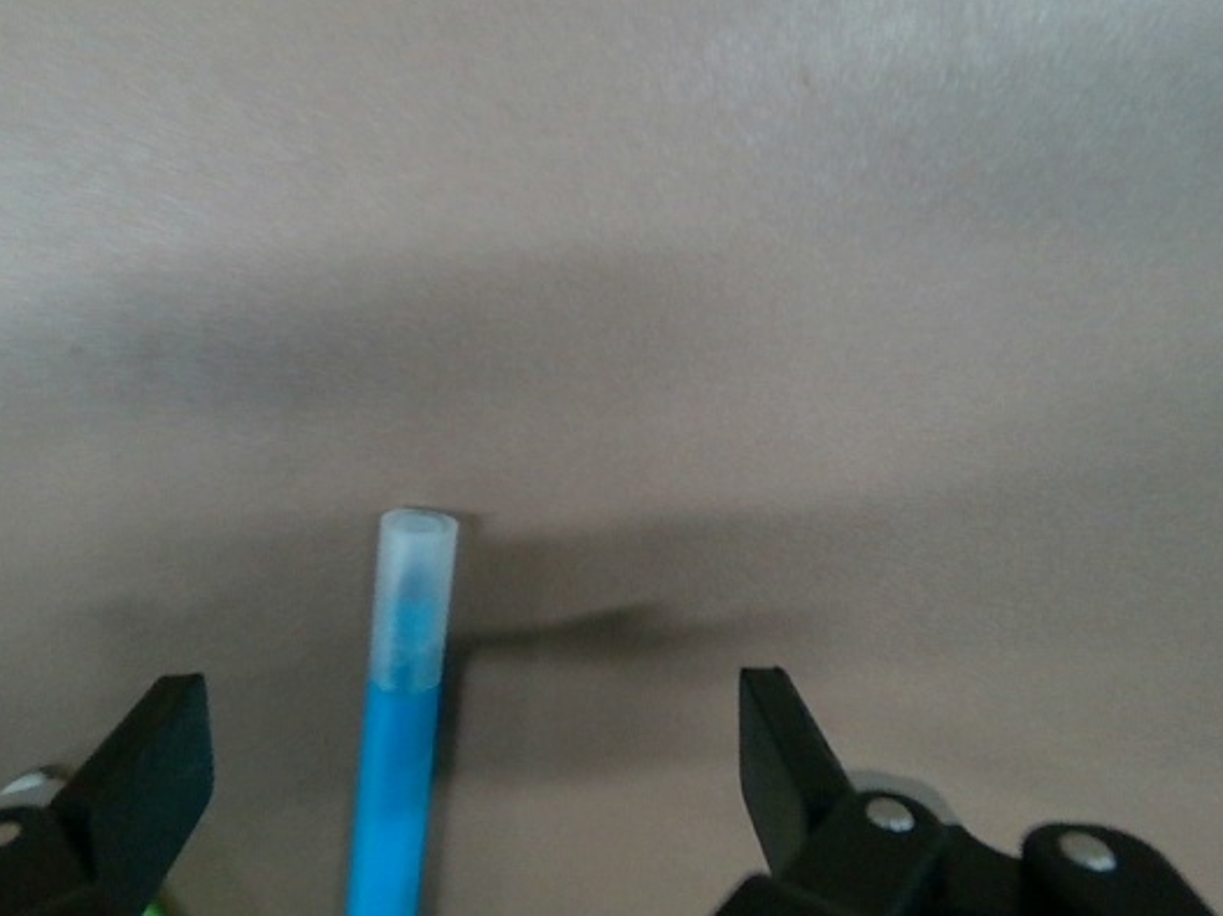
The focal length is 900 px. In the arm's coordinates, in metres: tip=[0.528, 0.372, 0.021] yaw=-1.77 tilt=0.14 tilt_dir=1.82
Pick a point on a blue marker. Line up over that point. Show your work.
Blue marker: at (419, 542)
Spot straight below the gripper: (499, 622)
Error right in the picture: about -0.015 m
Error up in the picture: about 0.019 m
Picture right, in the arm's axes = (cos(yaw), sin(yaw)) = (cos(-1.77), sin(-1.77)) = (-0.198, -0.980)
Picture up, in the arm's axes = (-sin(yaw), cos(yaw)) = (0.980, -0.198)
Move = error right * picture right + error up * picture up = -0.015 * (-0.198, -0.980) + 0.019 * (0.980, -0.198) = (0.022, 0.011) m
New position = tip + move = (0.528, 0.372) + (0.022, 0.011) = (0.550, 0.383) m
Length of the move = sqrt(0.022^2 + 0.011^2) = 0.025 m
Lined up before moving (within 0.02 m)? 0.025 >= 0.02, so no
